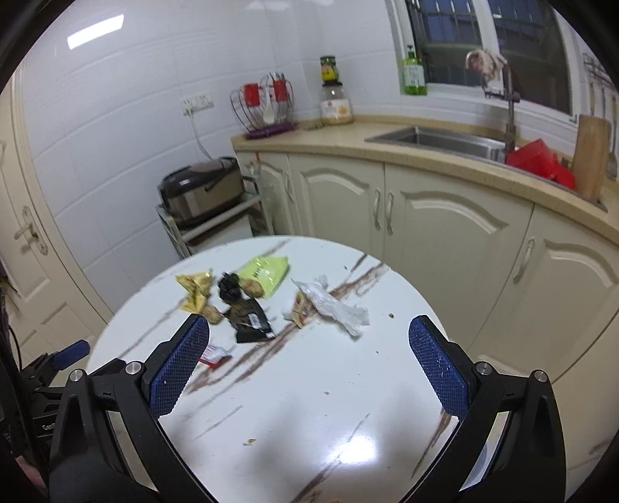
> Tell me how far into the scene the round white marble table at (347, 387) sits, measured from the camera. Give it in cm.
roughly 21.4 centimetres
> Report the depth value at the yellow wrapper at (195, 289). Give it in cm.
roughly 32.9 centimetres
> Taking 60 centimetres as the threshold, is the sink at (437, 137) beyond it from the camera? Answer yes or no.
yes
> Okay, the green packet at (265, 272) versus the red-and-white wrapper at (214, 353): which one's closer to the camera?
the red-and-white wrapper
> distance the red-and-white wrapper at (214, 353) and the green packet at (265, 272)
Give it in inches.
roughly 5.9 inches
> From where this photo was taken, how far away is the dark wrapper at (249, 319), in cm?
roughly 28.4 centimetres
